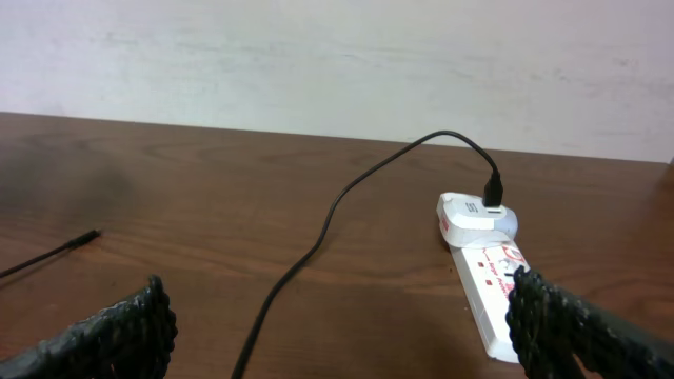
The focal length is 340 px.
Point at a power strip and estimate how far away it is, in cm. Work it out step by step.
Position in the image: (488, 258)
Endpoints: (462, 284), (524, 261)
Span in pixels = √((524 − 462)² + (284 − 261)²) = 66 px
Actual span ≈ 6.2 cm
Distance = focal length × actual span / span in pixels = 340 × 6.2 / 66 = 31.9 cm
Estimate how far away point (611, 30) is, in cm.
50.7
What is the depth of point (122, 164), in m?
0.50
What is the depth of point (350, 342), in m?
0.27
